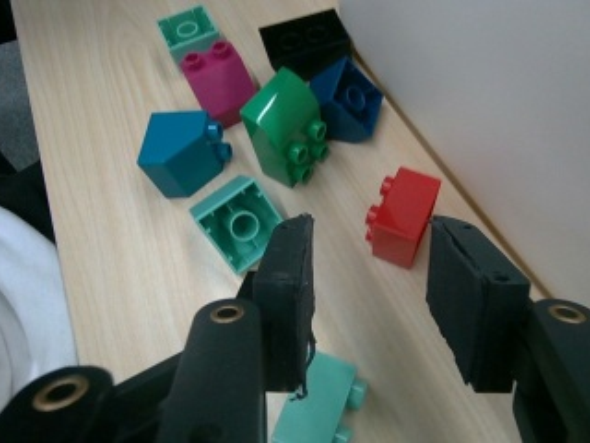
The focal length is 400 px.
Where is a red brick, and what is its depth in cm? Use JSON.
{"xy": [402, 216], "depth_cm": 16.2}
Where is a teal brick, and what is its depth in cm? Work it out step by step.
Location: (220, 237)
Edges: (212, 244), (269, 201)
Size in the image = sqrt((269 - 212)**2 + (244 - 201)**2) = 71 px
Actual size ~ 3.2 cm
Depth = focal length * actual size / size in the image = 400 * 3.2 / 71 = 18.0 cm
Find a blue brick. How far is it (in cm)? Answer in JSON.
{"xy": [347, 102], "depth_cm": 20.7}
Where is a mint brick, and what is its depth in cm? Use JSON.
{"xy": [316, 412], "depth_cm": 13.0}
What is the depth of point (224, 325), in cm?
6.6
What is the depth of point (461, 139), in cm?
17.5
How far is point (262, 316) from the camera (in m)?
0.073
